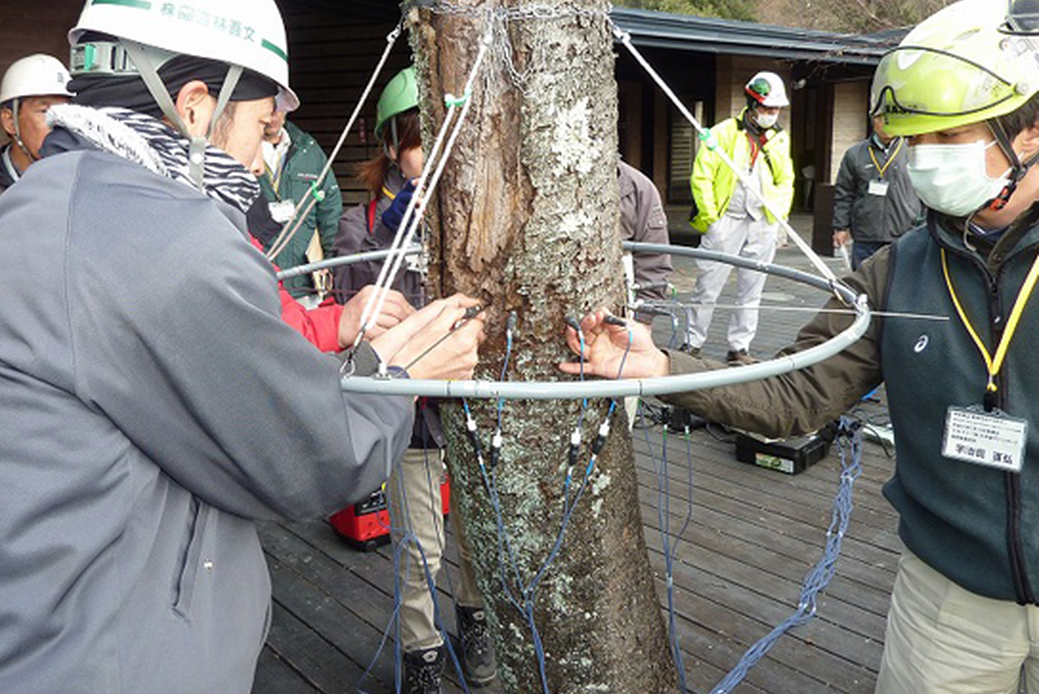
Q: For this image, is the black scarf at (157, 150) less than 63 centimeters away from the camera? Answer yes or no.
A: no
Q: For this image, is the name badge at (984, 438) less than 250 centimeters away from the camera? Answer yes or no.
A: yes
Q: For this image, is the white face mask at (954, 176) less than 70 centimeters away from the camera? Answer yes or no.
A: no
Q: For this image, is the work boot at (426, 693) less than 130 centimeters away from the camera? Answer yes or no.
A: no
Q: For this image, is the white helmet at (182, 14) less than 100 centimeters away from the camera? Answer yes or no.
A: no
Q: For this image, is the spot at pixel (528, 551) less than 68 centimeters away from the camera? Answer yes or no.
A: no
